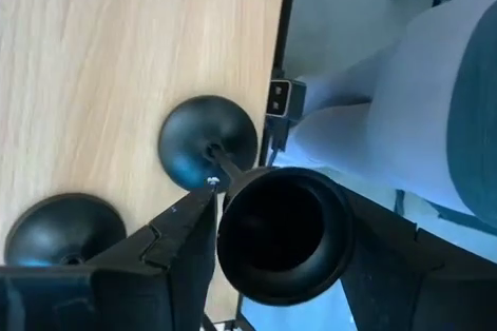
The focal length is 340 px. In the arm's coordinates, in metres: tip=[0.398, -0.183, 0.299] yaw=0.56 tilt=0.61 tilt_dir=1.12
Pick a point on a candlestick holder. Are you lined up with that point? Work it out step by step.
Candlestick holder: pixel (282, 235)
Spot straight below the gripper: (146, 165)
Error right in the picture ≈ -0.012 m, after correcting for the viewing angle (in raw pixels, the point is right of the landing spot)
Error up in the picture ≈ -0.003 m
Picture right, in the arm's axes = (cos(yaw), sin(yaw)) = (cos(0.56), sin(0.56)) = (0.847, 0.531)
Picture up, in the arm's axes = (-sin(yaw), cos(yaw)) = (-0.531, 0.847)
Move = error right × picture right + error up × picture up = -0.012 × (0.847, 0.531) + (-0.003) × (-0.531, 0.847) = (-0.009, -0.009) m
Target = tip + move = (0.398, -0.183) + (-0.009, -0.009) = (0.389, -0.192) m
Length of the move = √((-0.009)² + (-0.009)²) = 0.013 m
Lined up (within 0.02 m)? 0.013 < 0.02, so yes
